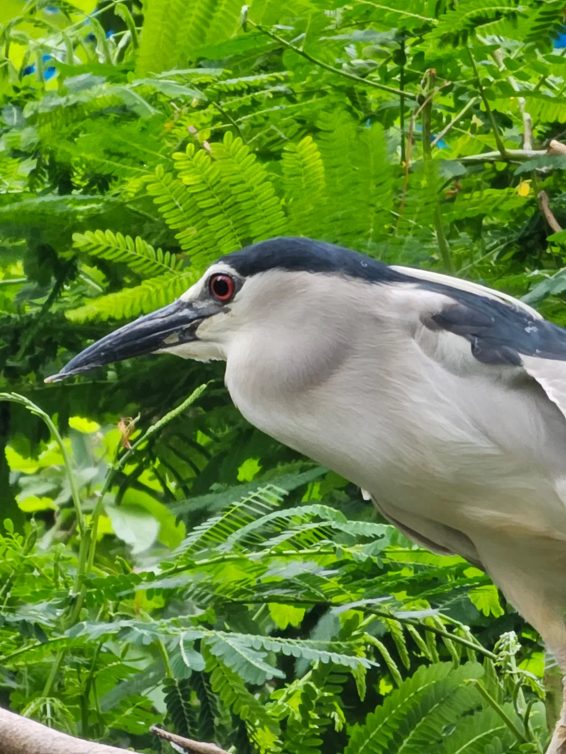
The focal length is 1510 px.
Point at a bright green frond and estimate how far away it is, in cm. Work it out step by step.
Pixel: (128, 252)
Opposite edges: (73, 235), (179, 268)
Size in pixels = √((179 − 73)² + (268 − 235)²) = 111 px
Real size ≈ 5.8 cm
Depth = focal length × real size / size in pixels = 1510 × 5.8 / 111 = 78.9 cm
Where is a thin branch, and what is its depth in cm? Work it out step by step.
Pixel: (331, 67)
Opposite edges: (247, 22), (414, 99)
Size in pixels = √((414 − 247)² + (99 − 22)²) = 184 px
Real size ≈ 10.0 cm
Depth = focal length × real size / size in pixels = 1510 × 10.0 / 184 = 82.1 cm
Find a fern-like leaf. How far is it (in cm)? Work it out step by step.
Pixel: (134, 299)
Opposite edges: (69, 318), (196, 279)
Size in pixels = √((196 − 69)² + (318 − 279)²) = 133 px
Real size ≈ 6.8 cm
Depth = focal length × real size / size in pixels = 1510 × 6.8 / 133 = 77.2 cm
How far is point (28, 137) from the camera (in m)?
0.859
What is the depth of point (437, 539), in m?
0.718
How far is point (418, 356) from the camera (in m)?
0.632
